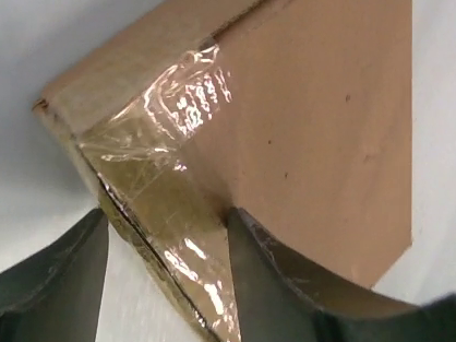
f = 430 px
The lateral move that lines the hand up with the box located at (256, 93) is 2.7 cm right.
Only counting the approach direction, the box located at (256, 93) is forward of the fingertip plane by 1.3 cm.
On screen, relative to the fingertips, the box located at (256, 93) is higher.
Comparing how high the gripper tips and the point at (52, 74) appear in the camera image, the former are lower.
